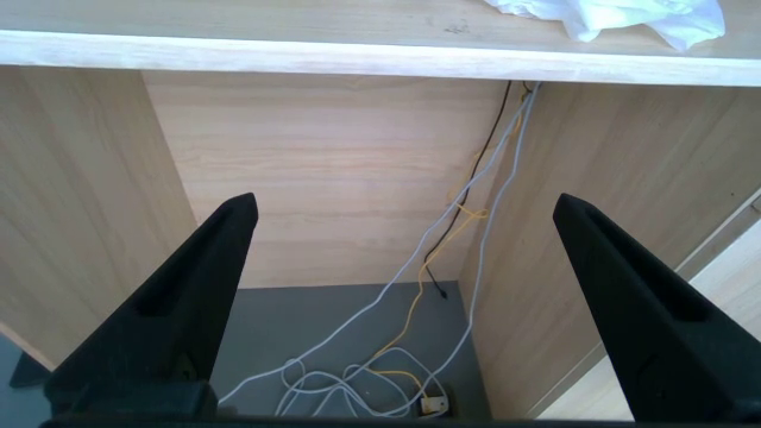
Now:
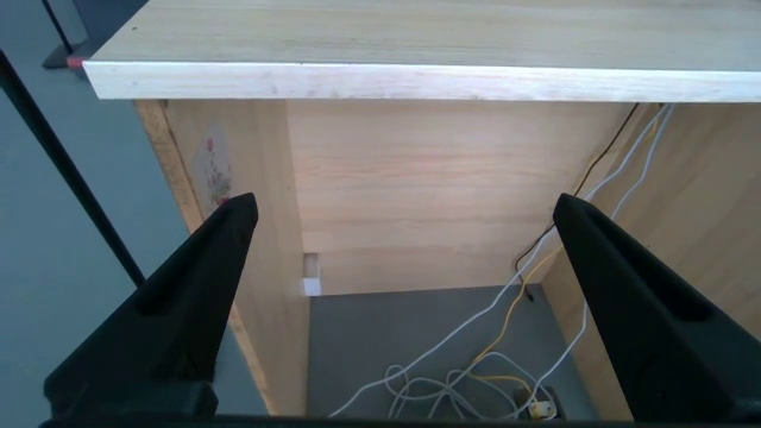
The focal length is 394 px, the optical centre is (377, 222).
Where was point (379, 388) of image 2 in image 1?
[271, 380]
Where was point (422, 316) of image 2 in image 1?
[330, 309]
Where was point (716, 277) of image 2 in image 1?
[564, 275]
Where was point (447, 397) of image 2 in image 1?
[340, 391]
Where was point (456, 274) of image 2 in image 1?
[367, 268]
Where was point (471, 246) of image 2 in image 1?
[376, 241]
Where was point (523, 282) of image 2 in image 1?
[434, 279]
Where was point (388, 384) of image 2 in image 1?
[283, 377]
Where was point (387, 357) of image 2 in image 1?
[287, 346]
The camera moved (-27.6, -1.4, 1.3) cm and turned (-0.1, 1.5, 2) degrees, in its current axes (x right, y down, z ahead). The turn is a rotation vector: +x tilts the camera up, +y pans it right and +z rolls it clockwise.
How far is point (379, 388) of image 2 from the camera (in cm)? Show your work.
Match in image 1: (271, 380)
Lens distortion: small
Corrected for the turn = (271, 380) rotated by (0.1, -1.5, -2) degrees = (266, 384)
Disparity in x = 266 - 379 = -113 px
Pixels from centre = 266 - 377 = -111 px
Depth = (focal length · move right - pixels from centre · move ahead) / disparity = (394 · (-27.6) - (-111) · 1.3) / (-113) = (-10874.4 - (-144.3)) / (-113) = -10730.1 / (-113) = 95.0 cm
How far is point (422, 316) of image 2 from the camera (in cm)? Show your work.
Match in image 1: (330, 309)
Lens distortion: small
Corrected for the turn = (330, 309) rotated by (0.1, -1.5, -2) degrees = (323, 310)
Disparity in x = 323 - 422 = -99 px
Pixels from centre = 323 - 377 = -54 px
Depth = (focal length · move right - pixels from centre · move ahead) / disparity = (394 · (-27.6) - (-54) · 1.3) / (-99) = (-10874.4 - (-70.2)) / (-99) = -10804.2 / (-99) = 109.1 cm
